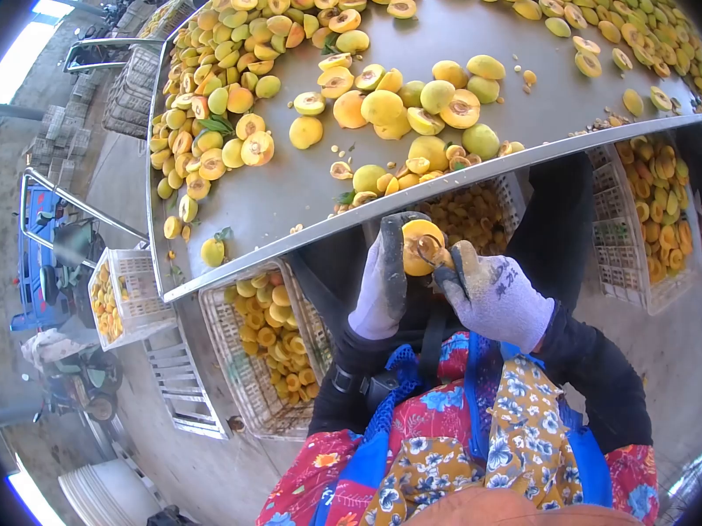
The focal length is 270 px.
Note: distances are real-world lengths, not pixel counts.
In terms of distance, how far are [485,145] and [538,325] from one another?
267 mm

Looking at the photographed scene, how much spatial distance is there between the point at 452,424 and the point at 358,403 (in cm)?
13.1

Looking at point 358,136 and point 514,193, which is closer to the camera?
point 358,136

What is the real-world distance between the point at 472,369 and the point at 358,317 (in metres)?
0.172

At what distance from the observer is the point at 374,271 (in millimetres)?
273

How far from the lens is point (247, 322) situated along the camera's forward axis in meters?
0.829

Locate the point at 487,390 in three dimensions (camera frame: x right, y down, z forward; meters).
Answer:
(0.159, 0.150, 0.259)

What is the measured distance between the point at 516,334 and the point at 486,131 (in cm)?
29.1

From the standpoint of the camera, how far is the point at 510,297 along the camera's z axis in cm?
22.6

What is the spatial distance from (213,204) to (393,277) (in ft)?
1.569

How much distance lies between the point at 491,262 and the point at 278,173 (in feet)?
1.332

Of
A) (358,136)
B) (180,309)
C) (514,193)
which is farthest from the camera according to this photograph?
(180,309)

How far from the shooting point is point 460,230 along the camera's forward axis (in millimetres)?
658

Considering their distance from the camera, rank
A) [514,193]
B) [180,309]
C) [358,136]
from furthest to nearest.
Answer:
[180,309], [514,193], [358,136]

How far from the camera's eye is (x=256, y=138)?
455 mm

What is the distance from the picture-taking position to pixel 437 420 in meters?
0.250

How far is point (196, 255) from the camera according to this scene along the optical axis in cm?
57.0

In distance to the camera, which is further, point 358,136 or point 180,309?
point 180,309

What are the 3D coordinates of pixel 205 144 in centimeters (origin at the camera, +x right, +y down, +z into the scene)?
(-31.8, -25.5, 48.1)

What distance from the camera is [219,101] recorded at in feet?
1.516

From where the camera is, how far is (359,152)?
431 mm

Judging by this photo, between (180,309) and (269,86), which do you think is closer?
(269,86)

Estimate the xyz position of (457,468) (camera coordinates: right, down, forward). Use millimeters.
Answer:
(81, 160, 151)
